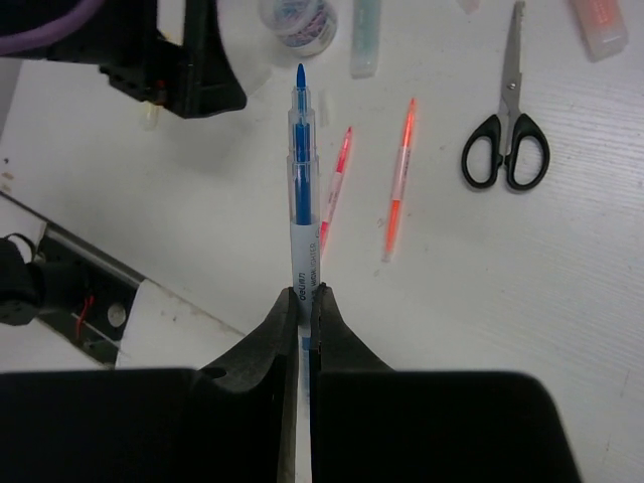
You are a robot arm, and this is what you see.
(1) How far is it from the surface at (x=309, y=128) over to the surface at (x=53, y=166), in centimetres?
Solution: about 59.4 cm
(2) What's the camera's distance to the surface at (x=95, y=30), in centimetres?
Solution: about 25.8 cm
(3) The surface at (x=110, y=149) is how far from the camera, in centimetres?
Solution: about 51.5 cm
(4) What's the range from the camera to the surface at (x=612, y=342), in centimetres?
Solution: about 28.7 cm
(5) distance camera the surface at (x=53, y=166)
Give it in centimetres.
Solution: about 56.1 cm
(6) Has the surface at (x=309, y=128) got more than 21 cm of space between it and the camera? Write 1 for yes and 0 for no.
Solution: 0
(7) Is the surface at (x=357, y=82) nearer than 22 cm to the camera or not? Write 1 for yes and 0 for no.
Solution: 0
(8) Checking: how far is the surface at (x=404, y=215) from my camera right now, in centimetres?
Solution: about 35.5 cm
